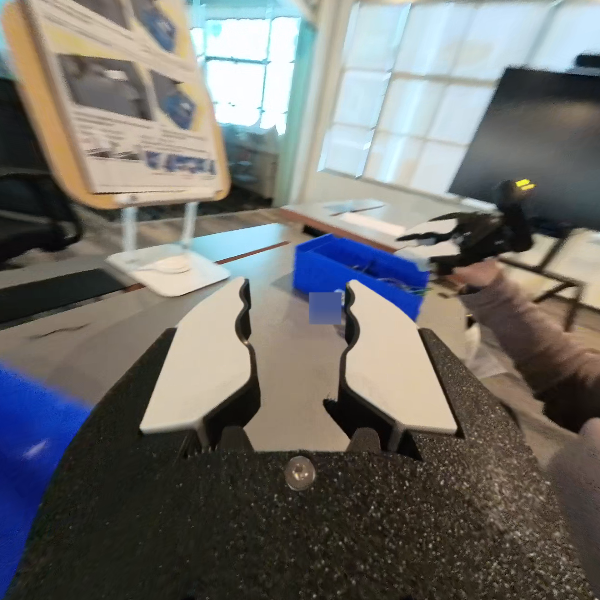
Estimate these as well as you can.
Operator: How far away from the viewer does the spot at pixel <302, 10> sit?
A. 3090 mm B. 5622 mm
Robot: A
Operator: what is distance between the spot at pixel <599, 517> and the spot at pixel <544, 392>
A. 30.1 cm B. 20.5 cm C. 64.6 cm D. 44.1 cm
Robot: A
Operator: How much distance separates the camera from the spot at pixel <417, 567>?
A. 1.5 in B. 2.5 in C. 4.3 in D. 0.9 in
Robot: A
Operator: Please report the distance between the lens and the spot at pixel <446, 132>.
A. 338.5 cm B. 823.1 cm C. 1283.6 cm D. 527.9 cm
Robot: A
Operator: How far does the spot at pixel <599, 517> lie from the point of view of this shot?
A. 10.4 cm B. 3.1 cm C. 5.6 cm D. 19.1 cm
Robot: D
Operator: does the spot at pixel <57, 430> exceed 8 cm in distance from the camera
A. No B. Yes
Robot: B
